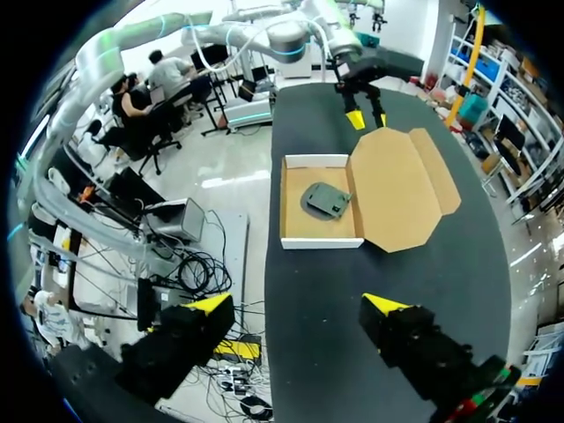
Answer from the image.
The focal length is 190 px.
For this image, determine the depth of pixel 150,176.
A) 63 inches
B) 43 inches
A)

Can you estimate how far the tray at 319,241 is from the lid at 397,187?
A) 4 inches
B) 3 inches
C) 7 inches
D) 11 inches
C)

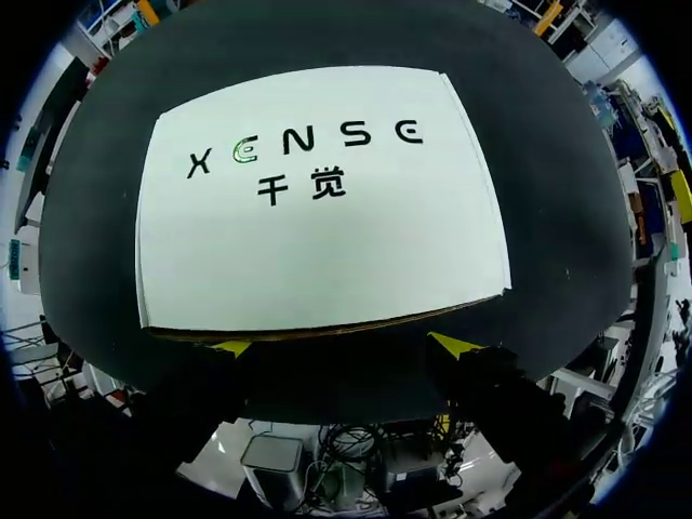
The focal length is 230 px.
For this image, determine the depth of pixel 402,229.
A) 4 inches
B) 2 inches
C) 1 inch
A)

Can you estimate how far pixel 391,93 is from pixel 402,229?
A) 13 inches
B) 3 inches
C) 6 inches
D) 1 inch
B)

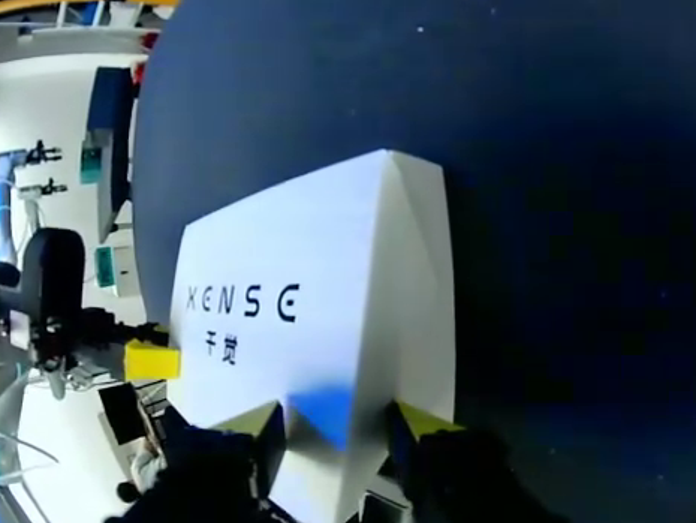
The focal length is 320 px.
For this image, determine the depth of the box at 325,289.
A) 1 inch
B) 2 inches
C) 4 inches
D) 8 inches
C)

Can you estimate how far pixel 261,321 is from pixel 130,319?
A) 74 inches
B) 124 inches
B)

